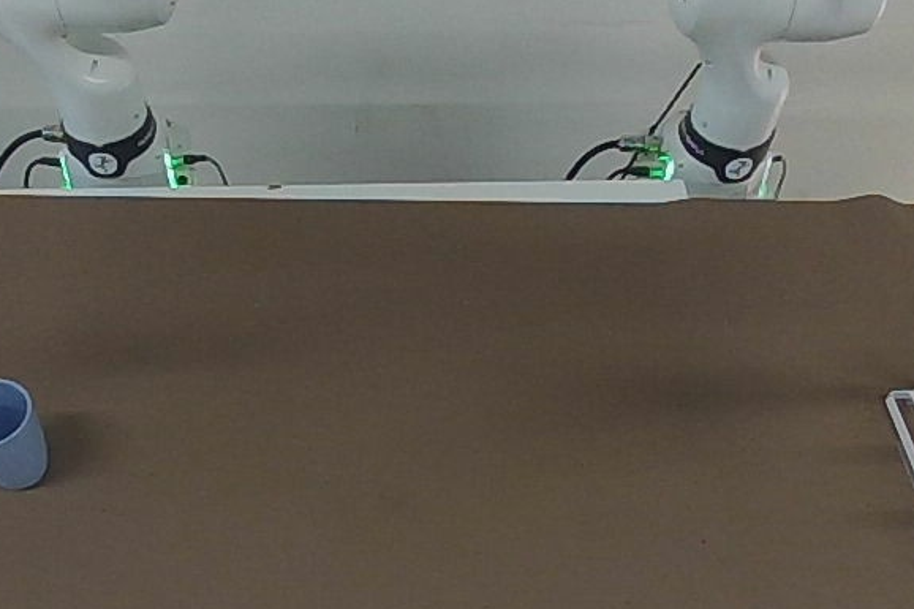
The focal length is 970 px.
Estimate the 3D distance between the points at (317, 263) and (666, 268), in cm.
42.5
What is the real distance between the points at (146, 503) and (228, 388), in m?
0.159
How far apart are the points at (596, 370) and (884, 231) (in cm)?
43.6
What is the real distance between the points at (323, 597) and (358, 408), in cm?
21.9
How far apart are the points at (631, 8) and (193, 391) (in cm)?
114.4
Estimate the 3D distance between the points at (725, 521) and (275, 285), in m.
0.570
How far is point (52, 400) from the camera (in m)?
1.054
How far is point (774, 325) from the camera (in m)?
1.130
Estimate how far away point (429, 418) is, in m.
1.051
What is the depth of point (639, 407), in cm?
106.8
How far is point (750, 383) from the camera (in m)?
1.077
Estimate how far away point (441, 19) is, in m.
1.746
